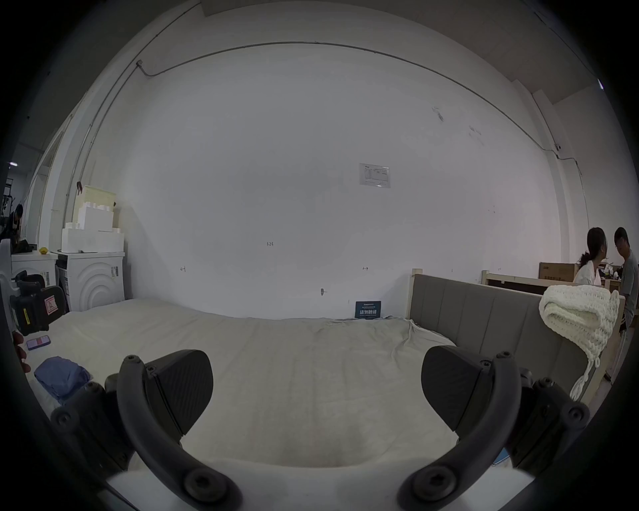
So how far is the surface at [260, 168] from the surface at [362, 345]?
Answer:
121 cm
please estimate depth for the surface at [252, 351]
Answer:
67 cm
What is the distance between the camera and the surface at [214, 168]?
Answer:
112 cm
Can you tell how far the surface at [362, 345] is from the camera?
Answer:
77 cm
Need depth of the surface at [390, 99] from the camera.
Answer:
121 cm
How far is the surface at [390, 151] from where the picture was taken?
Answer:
121 cm
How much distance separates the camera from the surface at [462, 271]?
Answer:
127 cm
